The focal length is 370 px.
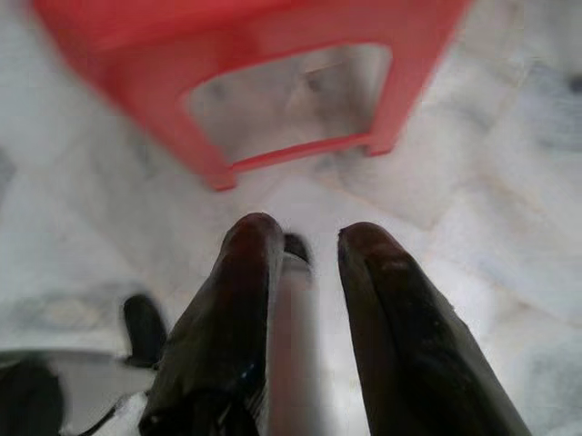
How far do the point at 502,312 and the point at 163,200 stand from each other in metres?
0.624

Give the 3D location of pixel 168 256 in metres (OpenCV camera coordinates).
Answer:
(-0.205, 0.077, 0.644)

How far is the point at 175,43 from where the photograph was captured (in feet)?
0.655

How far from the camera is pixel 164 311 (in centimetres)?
64.2

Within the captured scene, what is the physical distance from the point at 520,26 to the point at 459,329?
75.0 cm

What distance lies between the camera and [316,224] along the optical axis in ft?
2.062

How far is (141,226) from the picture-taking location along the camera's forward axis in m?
0.651

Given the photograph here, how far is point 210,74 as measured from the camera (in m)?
0.216

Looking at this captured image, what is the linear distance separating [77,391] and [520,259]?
2.191 ft

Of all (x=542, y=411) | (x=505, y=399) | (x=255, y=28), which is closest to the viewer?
(x=505, y=399)

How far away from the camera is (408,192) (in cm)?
62.4

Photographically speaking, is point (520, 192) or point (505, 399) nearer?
point (505, 399)

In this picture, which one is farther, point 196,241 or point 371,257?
point 196,241

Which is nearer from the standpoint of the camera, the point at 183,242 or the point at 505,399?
the point at 505,399

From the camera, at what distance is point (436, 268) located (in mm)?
621

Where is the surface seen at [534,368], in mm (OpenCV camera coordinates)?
(427, 265, 609)

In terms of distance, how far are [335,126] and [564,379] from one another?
1.907 ft

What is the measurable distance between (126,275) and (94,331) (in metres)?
0.118

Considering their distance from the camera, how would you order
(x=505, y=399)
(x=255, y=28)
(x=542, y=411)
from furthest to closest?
(x=542, y=411)
(x=255, y=28)
(x=505, y=399)

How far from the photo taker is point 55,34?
0.205 m

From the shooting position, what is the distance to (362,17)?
20.2cm

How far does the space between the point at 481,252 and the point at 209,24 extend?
0.595m

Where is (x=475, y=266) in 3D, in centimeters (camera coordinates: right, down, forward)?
(32.9, 9.2, 62.0)
